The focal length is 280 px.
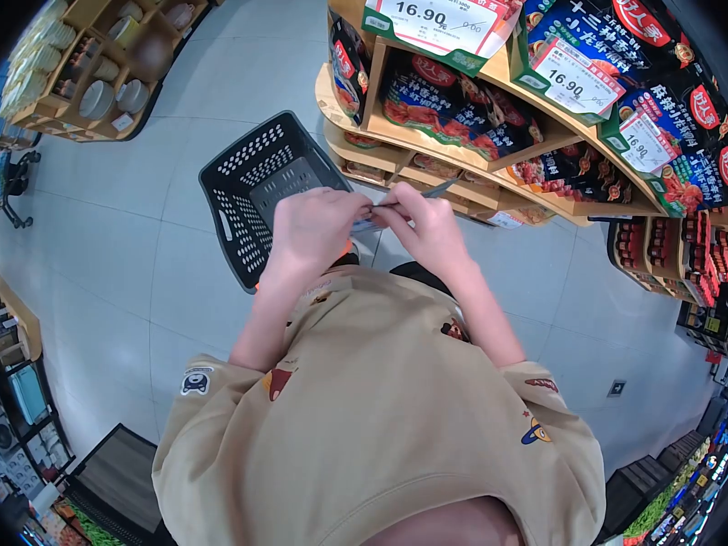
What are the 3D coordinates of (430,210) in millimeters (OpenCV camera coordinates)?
(61, -58, 248)

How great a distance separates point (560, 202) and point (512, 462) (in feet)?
2.75

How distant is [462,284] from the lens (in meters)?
0.29

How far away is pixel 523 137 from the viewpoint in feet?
1.51

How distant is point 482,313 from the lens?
0.996ft

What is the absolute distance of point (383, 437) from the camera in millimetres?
162

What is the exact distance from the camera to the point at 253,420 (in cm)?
19.0

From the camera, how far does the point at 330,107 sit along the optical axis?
63.5cm

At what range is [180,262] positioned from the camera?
142.0cm

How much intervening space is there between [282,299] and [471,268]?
205 mm

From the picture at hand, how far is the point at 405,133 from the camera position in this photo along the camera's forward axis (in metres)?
0.64

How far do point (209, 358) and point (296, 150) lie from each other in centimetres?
106.7

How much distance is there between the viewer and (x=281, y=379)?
261 mm

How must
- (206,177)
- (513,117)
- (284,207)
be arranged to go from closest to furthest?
(284,207)
(513,117)
(206,177)

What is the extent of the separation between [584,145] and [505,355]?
0.49 metres

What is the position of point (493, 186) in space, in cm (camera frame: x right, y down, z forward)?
(49.5, -33.5, 95.5)

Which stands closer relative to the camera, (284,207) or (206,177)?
(284,207)

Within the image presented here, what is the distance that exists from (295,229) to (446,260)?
150 mm

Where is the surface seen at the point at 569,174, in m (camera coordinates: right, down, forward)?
(0.521, -0.259, 0.539)

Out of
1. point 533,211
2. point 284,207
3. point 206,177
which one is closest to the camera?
point 284,207

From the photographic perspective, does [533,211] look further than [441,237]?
Yes

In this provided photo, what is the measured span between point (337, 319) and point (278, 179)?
1034 mm
